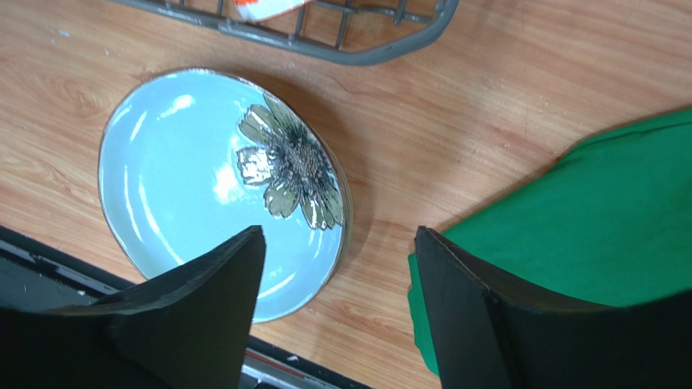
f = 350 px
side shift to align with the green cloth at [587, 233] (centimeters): 16 to the right
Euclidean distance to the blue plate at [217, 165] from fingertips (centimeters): 16
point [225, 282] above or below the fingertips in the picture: below
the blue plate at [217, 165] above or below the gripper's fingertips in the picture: above
